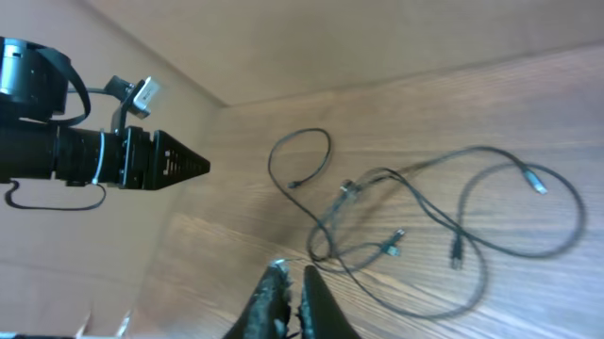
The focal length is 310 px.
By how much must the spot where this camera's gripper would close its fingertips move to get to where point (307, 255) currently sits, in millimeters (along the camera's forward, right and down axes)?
(476, 15, 129)

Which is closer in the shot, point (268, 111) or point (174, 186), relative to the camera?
point (268, 111)

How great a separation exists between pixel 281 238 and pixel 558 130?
1.588 ft

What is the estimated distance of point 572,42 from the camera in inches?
16.80

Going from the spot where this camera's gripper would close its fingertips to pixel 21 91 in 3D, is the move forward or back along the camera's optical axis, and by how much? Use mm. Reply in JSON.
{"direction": "forward", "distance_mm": 180}

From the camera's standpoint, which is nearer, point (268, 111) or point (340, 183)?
point (340, 183)

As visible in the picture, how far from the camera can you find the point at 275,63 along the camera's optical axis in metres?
0.708

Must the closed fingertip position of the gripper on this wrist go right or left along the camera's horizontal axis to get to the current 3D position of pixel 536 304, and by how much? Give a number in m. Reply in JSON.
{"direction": "right", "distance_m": 0.268}

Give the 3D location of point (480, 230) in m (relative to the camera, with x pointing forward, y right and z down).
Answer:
(0.409, 0.244, 0.084)

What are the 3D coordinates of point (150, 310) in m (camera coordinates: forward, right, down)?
(0.820, -0.402, 0.386)

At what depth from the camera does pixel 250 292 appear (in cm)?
62.1

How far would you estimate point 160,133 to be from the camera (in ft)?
1.101

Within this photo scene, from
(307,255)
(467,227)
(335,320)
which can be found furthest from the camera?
(307,255)

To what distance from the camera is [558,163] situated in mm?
385

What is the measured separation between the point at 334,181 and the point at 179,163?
0.325 meters

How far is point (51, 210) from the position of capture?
0.750 meters

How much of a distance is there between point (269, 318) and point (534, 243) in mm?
425

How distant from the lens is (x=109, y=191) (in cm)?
84.1

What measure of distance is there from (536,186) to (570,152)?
5.8cm

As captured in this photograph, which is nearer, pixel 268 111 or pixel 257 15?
pixel 257 15

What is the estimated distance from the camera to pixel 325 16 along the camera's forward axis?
1.733 ft

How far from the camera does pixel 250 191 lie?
76.2 centimetres

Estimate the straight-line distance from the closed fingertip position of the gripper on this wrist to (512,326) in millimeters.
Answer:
382

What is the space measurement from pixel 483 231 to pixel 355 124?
314 mm

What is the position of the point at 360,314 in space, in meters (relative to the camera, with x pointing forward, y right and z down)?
(0.463, 0.092, 0.224)

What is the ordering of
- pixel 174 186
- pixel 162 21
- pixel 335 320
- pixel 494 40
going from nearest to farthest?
pixel 335 320
pixel 494 40
pixel 162 21
pixel 174 186

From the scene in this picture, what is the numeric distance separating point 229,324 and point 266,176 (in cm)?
33.0
